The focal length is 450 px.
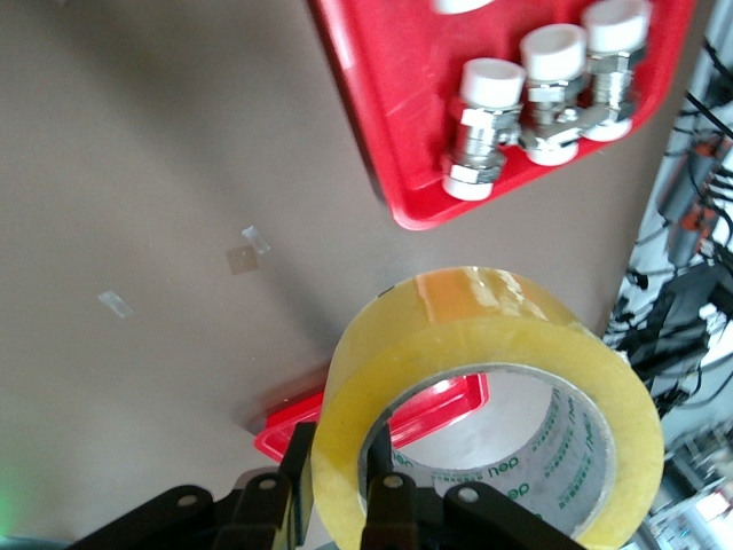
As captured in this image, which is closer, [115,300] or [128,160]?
[128,160]

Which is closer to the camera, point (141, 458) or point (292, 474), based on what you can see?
point (292, 474)

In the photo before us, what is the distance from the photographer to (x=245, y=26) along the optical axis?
0.27 meters

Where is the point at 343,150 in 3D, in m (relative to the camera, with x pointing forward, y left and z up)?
(0.348, 0.021, 0.102)

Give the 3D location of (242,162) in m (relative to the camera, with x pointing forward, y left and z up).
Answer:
(0.327, 0.095, 0.087)

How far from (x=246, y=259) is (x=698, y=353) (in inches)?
37.04

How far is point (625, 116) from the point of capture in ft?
1.18

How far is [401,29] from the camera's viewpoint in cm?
29.3

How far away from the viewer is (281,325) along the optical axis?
0.48 metres

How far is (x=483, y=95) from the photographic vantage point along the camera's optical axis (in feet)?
1.01

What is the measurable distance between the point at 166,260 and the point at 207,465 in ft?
1.37

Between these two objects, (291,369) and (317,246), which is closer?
(317,246)

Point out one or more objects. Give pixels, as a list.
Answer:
- tape [493, 379]

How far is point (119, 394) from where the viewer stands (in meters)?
0.47

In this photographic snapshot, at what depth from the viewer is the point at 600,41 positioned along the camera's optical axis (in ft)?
1.04

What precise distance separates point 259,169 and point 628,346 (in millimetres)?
797

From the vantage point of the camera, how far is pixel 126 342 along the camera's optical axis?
41.9 cm

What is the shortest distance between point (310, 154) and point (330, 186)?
0.117ft
